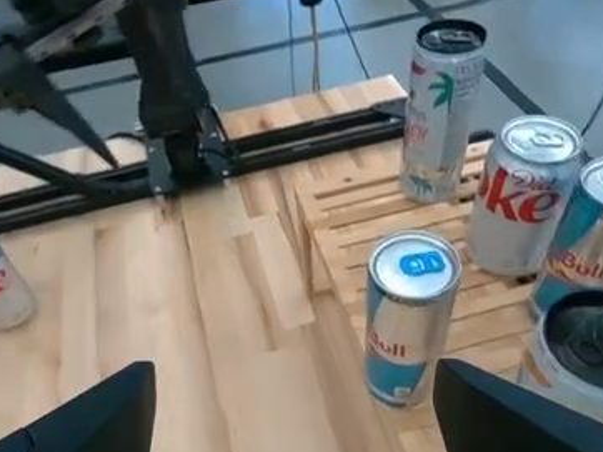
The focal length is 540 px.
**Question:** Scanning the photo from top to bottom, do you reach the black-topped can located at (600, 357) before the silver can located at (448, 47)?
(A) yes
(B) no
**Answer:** B

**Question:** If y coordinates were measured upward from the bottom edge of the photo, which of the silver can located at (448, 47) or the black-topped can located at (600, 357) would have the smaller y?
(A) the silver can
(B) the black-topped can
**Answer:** B

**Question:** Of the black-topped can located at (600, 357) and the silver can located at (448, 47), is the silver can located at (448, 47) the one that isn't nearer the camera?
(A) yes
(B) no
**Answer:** A

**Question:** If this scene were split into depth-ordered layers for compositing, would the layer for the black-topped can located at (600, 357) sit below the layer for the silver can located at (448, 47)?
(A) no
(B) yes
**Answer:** A

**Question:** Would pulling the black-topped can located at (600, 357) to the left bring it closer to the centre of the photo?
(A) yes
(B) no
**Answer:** A

